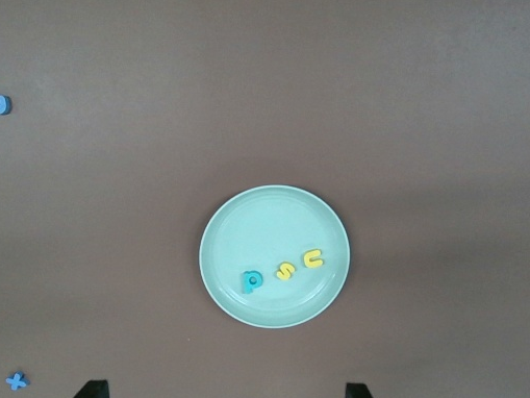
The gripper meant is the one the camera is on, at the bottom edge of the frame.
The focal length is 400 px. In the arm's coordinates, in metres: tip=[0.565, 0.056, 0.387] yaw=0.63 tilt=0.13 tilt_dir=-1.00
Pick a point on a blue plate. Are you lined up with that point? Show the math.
Blue plate: at (268, 227)
Where the gripper would land: (248, 218)
Offset right in the image ≈ 0.026 m
Offset up in the image ≈ -0.013 m
Image right, in the arm's axes = (cos(yaw), sin(yaw)) = (cos(0.63), sin(0.63)) = (0.808, 0.589)
Image up, in the arm's axes = (-sin(yaw), cos(yaw)) = (-0.589, 0.808)
Move = offset right * image right + offset up * image up = 0.026 * (0.808, 0.589) + (-0.013) * (-0.589, 0.808) = (0.029, 0.005) m
Target = tip + move = (0.565, 0.056) + (0.029, 0.005) = (0.594, 0.061) m
Length of the move = sqrt(0.029^2 + 0.005^2) = 0.029 m
Lined up (within 0.02 m)? 0.029 >= 0.02, so no
